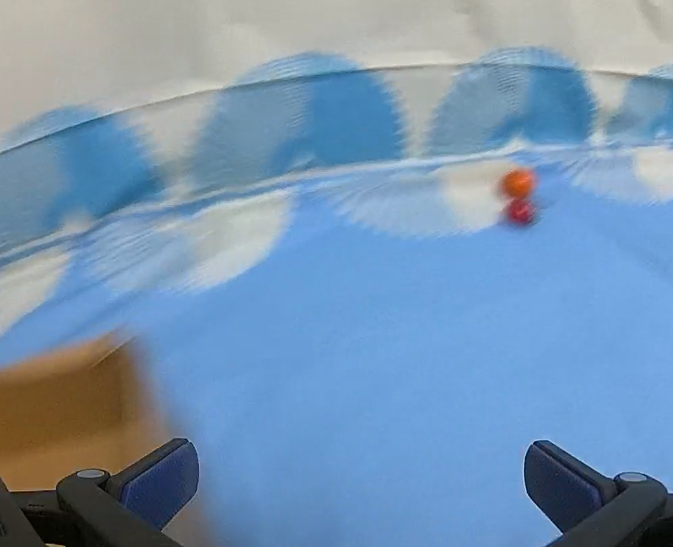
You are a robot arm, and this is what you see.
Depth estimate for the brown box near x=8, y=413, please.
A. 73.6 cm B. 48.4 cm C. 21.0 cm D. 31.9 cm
D
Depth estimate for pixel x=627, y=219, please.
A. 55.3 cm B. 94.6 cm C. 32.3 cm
A
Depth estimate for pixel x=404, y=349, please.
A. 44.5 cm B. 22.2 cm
A
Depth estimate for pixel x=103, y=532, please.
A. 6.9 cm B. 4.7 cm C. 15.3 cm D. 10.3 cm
A
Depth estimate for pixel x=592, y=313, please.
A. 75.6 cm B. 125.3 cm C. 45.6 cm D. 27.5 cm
C
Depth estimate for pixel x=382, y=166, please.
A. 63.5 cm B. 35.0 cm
A
